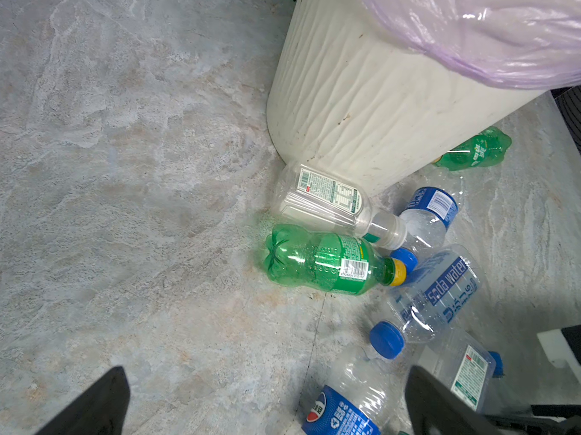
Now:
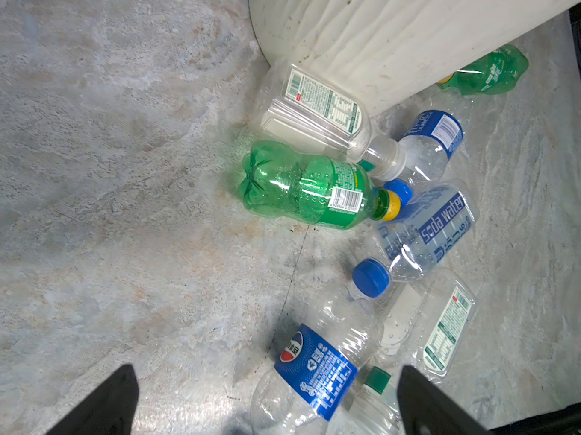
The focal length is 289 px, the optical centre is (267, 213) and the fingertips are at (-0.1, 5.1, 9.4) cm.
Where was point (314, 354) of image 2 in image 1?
[337, 412]
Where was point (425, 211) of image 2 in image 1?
[429, 276]
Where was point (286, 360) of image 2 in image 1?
[311, 420]
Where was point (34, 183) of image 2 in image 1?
[108, 267]
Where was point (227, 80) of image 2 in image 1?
[251, 177]
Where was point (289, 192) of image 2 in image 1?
[305, 265]
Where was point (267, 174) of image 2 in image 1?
[287, 250]
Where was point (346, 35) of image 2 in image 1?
[340, 143]
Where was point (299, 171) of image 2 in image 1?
[311, 247]
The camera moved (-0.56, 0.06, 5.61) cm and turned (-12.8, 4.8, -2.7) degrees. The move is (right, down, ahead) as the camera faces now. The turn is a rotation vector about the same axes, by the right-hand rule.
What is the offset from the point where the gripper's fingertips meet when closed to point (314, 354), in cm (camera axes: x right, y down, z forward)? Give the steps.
In image 1: (337, 412)
Lens distortion: small, but non-square pixels can throw off triangulation
Depth ~ 22.3 cm
Right of the camera ~ 3.7 cm
Down from the camera ~ 10.2 cm
From the fingertips = (right, down, depth) - fingertips = (3.7, 10.2, 22.3) - (-0.1, 5.1, 9.4) = (3.8, 5.1, 12.9) cm
Between the fingers? no
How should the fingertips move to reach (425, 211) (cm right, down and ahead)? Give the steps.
In image 1: (429, 276)
Lens distortion: small
Without the rotation = (429, 276) rotated by (12.8, -4.8, 2.7) degrees = (394, 216)
Shift in x = 394 - 425 = -31 px
Pixels from centre = 394 - 267 = 127 px
Depth = (focal length * move right - pixels from centre * move ahead) / shift = (289 * (-0.56) - 127 * 5.61) / (-31) = (-161.84 - 712.47) / (-31) = -874.31 / (-31) = 28.2 cm
Right of the camera = (x - centre x) * depth / focal length = (425 - 267) * 28.2 / 289 = 15.4 cm
Down from the camera = (y - centre y) * depth / focal length = (211 - 213) * 28.2 / 289 = -0.2 cm
From the fingertips = (right, down, depth) - fingertips = (15.4, -0.2, 28.2) - (-0.1, 5.1, 9.4) = (15.5, -5.3, 18.8) cm
Between the fingers? no
